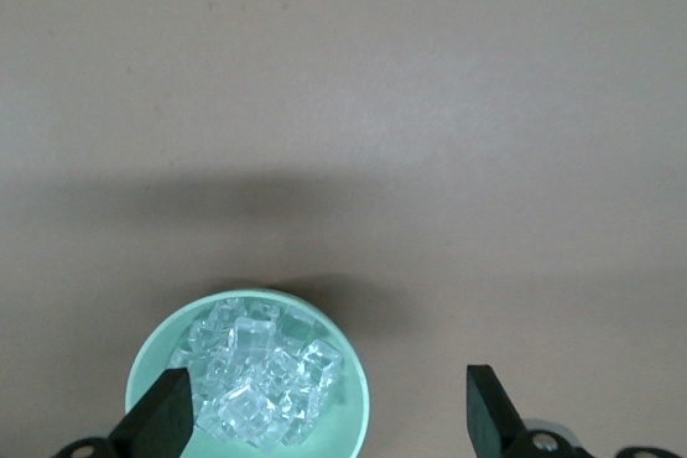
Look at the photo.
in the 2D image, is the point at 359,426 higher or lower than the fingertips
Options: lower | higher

lower

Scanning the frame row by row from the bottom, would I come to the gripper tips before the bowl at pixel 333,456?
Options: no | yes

no

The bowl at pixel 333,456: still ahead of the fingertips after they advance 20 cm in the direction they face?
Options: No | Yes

No

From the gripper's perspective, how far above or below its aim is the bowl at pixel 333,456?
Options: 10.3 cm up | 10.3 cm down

10.3 cm down

